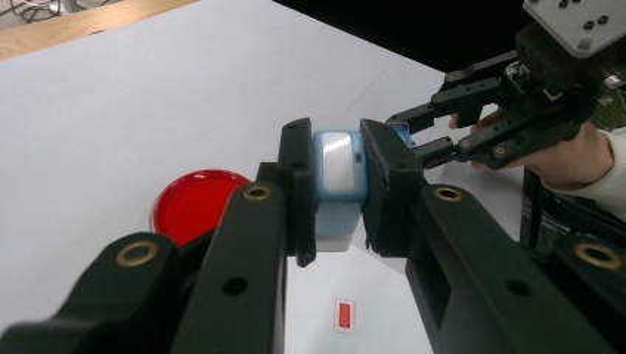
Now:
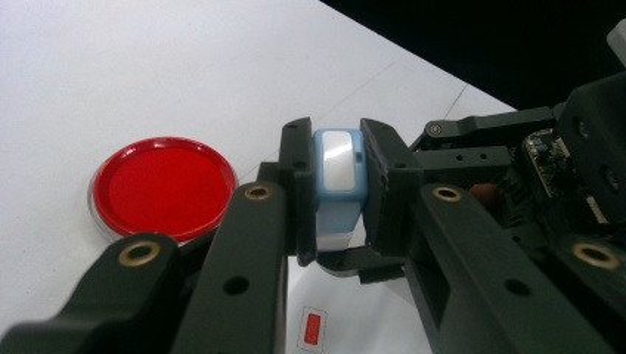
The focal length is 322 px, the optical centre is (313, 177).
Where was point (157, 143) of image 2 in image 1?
[197, 175]
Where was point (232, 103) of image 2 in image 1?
[250, 130]
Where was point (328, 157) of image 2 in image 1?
moved
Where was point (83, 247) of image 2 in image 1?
hidden
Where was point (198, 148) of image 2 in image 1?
[233, 177]
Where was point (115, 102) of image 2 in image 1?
[153, 143]
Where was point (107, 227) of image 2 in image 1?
hidden
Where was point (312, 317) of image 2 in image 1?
[342, 306]
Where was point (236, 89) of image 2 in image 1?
[251, 116]
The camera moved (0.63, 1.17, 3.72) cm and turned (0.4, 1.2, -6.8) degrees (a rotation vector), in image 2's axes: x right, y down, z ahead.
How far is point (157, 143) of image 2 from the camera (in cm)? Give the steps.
Match in image 1: (197, 175)
Lens distortion: small
With the camera's turn undone = (197, 175) rotated by (-0.4, -1.2, 6.8) degrees = (190, 163)
Shift in x = 190 − 157 = 33 px
Pixels from centre = 190 − 313 = -123 px
Depth = (focal length × move right − pixels from centre × move ahead) ÷ shift = (322 × 0.63 − (-123) × 3.72) ÷ 33 = (202.86 − (-457.56)) ÷ 33 = 660.42 ÷ 33 = 20.0 cm
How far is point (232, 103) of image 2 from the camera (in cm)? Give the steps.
Match in image 1: (250, 130)
Lens distortion: small
With the camera's turn undone = (250, 130) rotated by (-0.4, -1.2, 6.8) degrees = (249, 125)
Shift in y = 125 − 103 = 22 px
Pixels from centre = 125 − 177 = -52 px
Depth = (focal length × move down − pixels from centre × move ahead) ÷ shift = (322 × 1.17 − (-52) × 3.72) ÷ 22 = (376.74 − (-193.44)) ÷ 22 = 570.18 ÷ 22 = 25.9 cm
